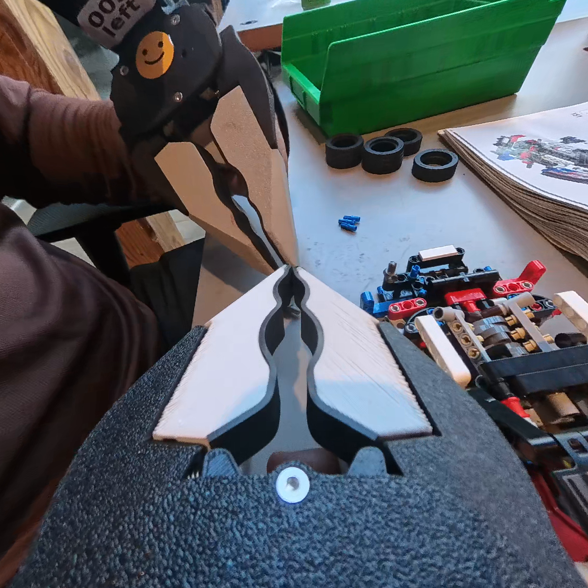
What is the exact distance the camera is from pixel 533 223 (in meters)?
0.241

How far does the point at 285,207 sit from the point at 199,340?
0.304 ft

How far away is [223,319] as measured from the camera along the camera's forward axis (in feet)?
0.322

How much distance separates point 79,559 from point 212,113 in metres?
0.198

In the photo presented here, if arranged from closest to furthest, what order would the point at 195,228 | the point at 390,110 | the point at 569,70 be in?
1. the point at 390,110
2. the point at 569,70
3. the point at 195,228

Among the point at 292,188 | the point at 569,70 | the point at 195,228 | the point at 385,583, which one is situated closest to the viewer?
the point at 385,583

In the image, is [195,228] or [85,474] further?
[195,228]

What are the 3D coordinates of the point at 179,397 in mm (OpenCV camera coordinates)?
(-28, 25, 71)

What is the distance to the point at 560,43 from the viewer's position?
490 mm

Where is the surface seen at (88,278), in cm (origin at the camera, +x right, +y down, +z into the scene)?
(-19.6, -1.5, 27.6)

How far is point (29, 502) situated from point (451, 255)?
30.6 cm

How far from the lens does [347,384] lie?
2.96 inches

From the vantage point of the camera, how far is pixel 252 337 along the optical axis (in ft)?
0.297

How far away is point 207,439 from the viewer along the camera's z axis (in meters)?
0.062

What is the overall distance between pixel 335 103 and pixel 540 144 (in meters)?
0.217

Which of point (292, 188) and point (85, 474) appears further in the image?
point (292, 188)

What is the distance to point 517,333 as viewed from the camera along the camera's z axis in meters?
0.153

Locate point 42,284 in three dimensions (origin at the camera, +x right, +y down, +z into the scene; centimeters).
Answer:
(-19.4, -0.7, 22.4)

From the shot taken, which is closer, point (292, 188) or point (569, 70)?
point (292, 188)

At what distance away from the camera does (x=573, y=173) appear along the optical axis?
0.249m

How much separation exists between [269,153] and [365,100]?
274 millimetres

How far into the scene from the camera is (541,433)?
0.093 metres

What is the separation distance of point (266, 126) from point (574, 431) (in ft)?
0.584
